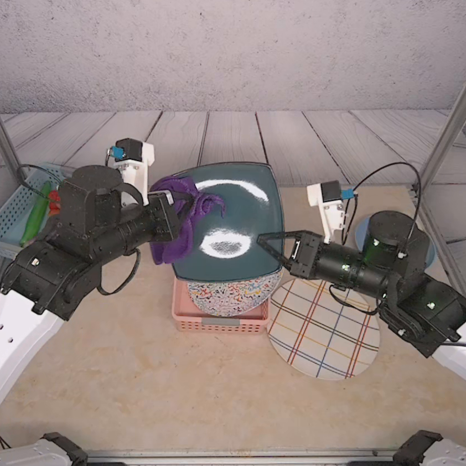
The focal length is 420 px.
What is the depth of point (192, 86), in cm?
103.0
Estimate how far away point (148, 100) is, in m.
1.06
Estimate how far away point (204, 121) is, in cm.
110.5
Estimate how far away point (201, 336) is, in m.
0.94
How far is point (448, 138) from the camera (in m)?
1.11
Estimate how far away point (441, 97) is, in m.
1.05
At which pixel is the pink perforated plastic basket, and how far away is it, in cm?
(186, 314), 97.0 cm
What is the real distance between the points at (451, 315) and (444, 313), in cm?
0.8
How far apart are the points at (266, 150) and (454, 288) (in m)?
0.59
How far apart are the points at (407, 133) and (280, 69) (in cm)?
41.4
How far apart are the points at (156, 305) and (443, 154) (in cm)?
87.7
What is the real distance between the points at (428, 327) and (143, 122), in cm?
83.6
